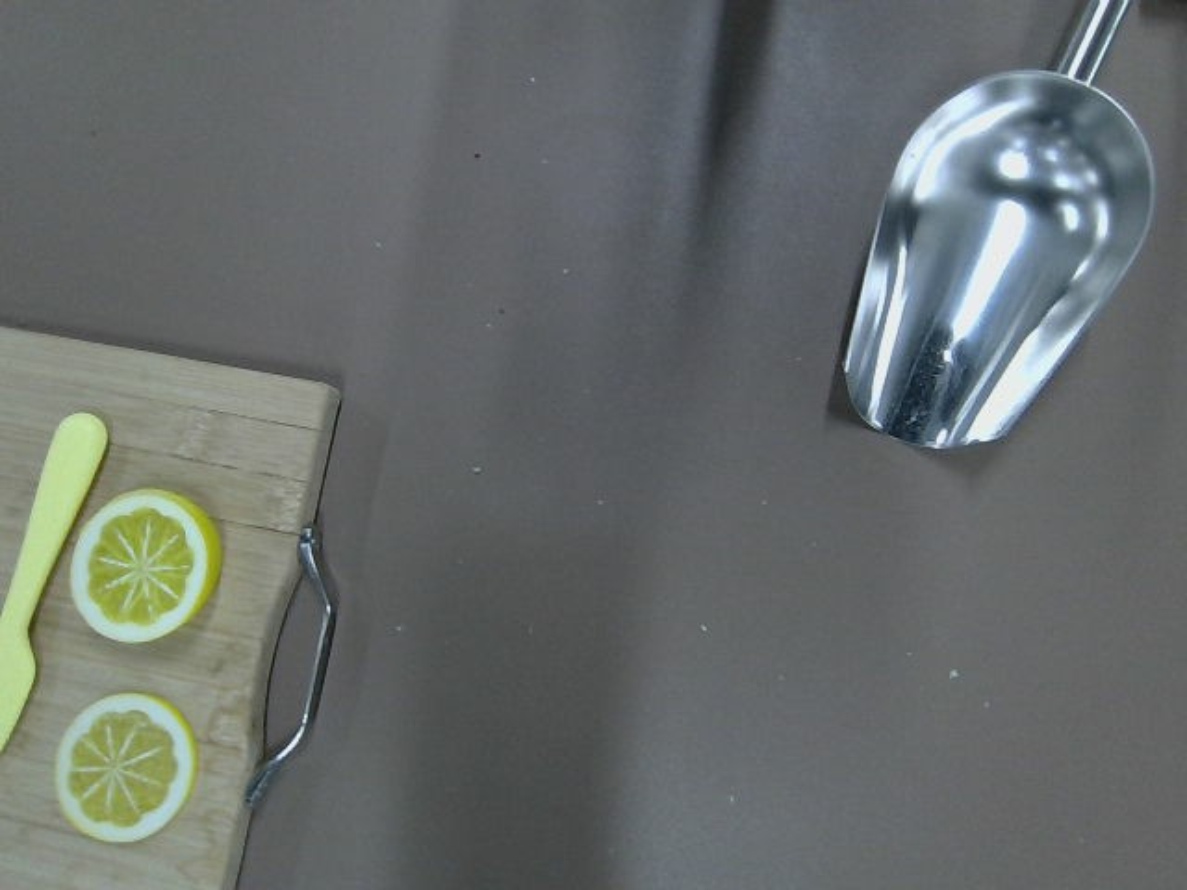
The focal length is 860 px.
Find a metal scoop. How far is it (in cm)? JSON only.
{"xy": [1021, 199], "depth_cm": 34.0}
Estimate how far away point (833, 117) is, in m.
0.38
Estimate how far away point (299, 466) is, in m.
0.36
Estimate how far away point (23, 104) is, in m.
0.41
